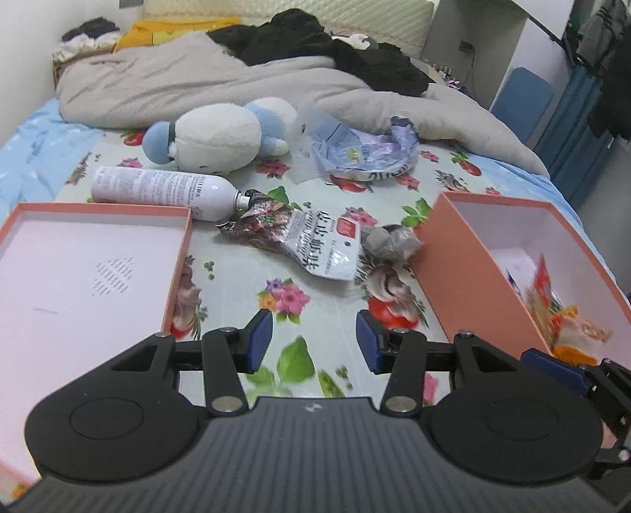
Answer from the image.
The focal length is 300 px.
Check whether the distance from the camera to the shallow pink box lid seen at (91, 268) exceeds 10 cm. Answer yes or no.

yes

I want the one farther from the camera, the crumpled grey wrapper seen at (391, 241) or pixel (189, 306).

the crumpled grey wrapper seen at (391, 241)

Estimate the extra distance from the camera to pixel (290, 100) compared with pixel (111, 280). Use centimeters.

25.5 cm

What's the distance from my viewpoint to the flower-printed bedsheet seen at (237, 276) in centimeters?

33.3 cm

In this photo, does the white spray bottle seen at (162, 193) lie less than 50 cm from the point the shot was taken from? Answer yes or no.

yes

the depth at pixel (298, 235) in centimeters?

35.4 cm

